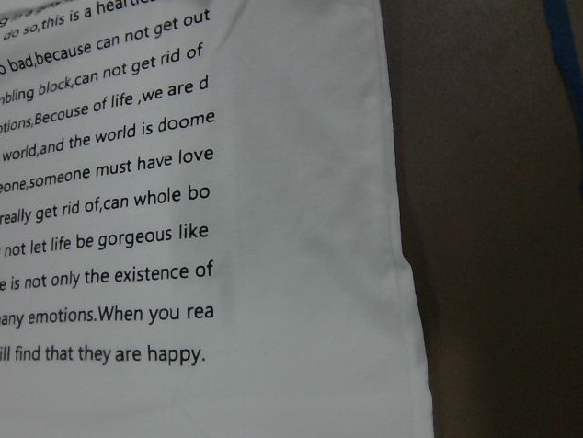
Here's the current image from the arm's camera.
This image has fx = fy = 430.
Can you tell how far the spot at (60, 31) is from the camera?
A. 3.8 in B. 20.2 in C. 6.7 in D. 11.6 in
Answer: D.
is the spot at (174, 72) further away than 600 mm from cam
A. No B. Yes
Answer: A.
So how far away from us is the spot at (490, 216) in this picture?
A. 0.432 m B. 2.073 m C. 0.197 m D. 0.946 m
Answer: C.
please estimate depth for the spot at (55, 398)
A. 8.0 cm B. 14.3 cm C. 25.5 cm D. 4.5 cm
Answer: C.
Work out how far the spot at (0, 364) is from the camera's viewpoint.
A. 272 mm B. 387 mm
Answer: A.
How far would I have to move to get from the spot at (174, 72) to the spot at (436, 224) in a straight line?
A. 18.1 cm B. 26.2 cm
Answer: A.
